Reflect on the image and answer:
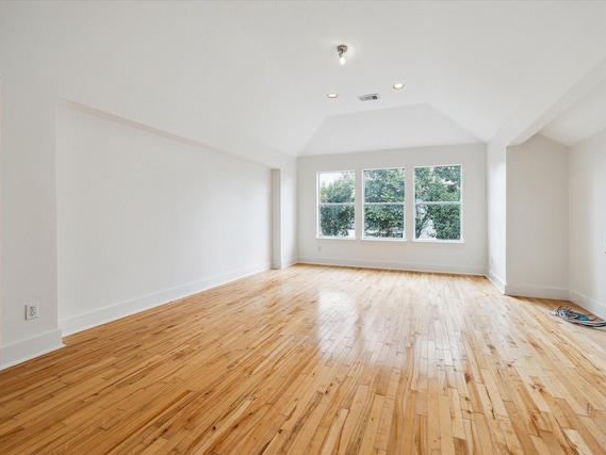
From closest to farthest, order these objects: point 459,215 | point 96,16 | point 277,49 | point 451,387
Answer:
point 451,387, point 96,16, point 277,49, point 459,215

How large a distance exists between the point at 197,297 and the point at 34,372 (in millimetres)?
2048

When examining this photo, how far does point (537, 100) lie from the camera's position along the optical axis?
9.65 ft

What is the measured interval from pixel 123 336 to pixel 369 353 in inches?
91.0

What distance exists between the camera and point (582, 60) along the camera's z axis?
2076mm

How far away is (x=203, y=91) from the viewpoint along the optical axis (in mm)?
3793

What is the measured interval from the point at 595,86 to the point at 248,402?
148 inches

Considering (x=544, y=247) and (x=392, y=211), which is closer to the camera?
(x=544, y=247)

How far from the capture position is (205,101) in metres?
3.97

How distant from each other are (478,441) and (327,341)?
1421mm

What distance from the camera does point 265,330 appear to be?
2976 mm

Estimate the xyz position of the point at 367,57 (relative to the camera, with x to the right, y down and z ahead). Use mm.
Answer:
(801, -2079, 3578)

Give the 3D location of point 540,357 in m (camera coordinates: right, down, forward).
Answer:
(1.93, 1.05, 2.32)

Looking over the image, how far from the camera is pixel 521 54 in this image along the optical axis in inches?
103

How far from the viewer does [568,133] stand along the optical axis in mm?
3592

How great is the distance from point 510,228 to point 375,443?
3.98m

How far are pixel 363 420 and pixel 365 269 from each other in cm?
493

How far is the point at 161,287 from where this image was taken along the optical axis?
12.9ft

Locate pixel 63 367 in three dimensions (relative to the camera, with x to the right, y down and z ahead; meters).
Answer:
(-1.81, 1.06, 2.31)

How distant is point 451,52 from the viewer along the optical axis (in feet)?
10.2

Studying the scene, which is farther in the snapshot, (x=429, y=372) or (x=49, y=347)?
(x=49, y=347)

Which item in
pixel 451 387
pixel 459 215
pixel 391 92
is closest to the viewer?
pixel 451 387

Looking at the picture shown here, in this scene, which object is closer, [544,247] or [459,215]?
[544,247]
